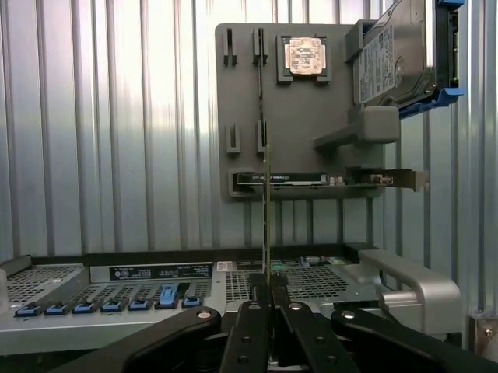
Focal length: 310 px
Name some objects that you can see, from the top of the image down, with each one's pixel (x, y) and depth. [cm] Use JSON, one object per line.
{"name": "hard drive", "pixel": [408, 56], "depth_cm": 26.3}
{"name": "cpu processor", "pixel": [305, 56], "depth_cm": 36.2}
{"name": "grey plastic holder board", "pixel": [300, 111], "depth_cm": 37.6}

